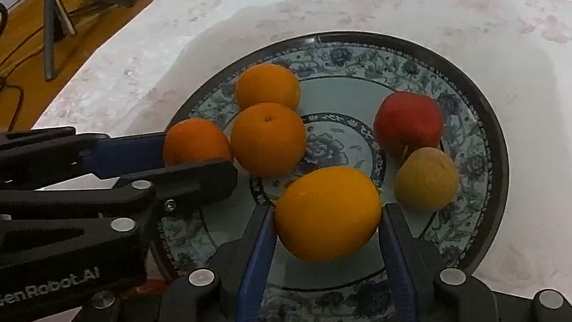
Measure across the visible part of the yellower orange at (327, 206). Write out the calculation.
Real size ≈ 3.2 cm
Endpoints: (321, 168), (336, 259)
Size in pixels = sqrt((336 - 321)^2 + (259 - 168)^2) = 92 px
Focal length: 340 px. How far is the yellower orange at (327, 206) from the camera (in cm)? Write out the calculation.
Distance = focal length * real size / size in pixels = 340 * 3.2 / 92 = 11.8 cm
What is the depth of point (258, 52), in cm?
20.9
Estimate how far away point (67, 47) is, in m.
0.375
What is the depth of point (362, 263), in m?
0.128
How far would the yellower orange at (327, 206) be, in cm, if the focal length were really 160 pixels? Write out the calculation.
Distance = focal length * real size / size in pixels = 160 * 3.2 / 92 = 5.6 cm
